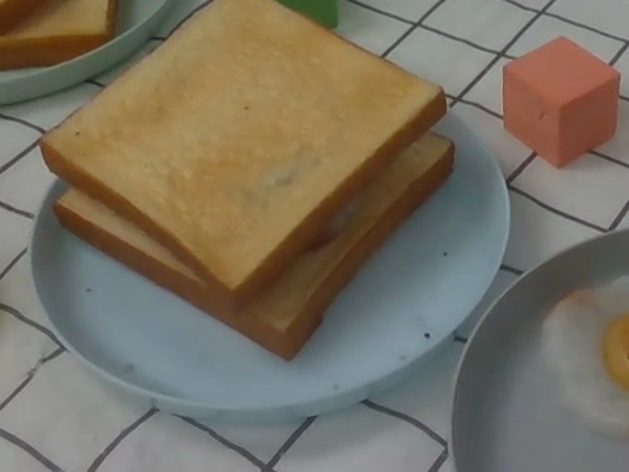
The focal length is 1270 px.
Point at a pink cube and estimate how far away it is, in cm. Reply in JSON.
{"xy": [559, 83], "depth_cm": 53.4}
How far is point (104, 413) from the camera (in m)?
0.449
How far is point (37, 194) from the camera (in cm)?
54.4
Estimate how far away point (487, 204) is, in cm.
51.1
